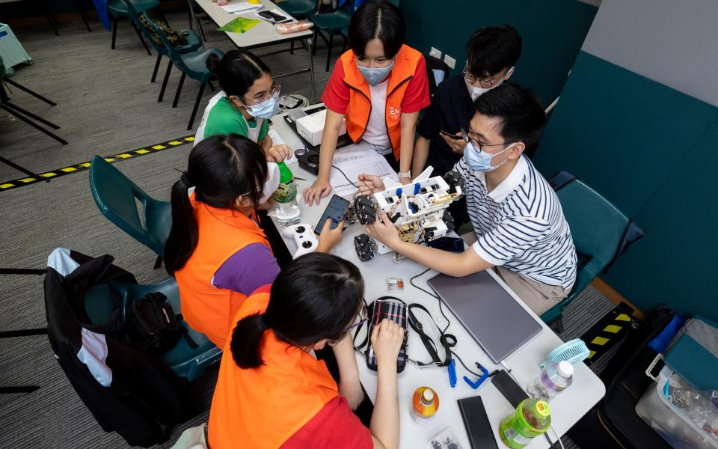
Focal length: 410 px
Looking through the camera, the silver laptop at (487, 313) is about 112.0 cm away.
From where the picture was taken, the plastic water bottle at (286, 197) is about 128.9 cm away.
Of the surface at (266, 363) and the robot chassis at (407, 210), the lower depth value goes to the surface at (266, 363).
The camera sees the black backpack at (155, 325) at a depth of 114.4 cm.
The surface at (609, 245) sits 123.8 cm from the camera.
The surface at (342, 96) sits 148.3 cm from the camera.
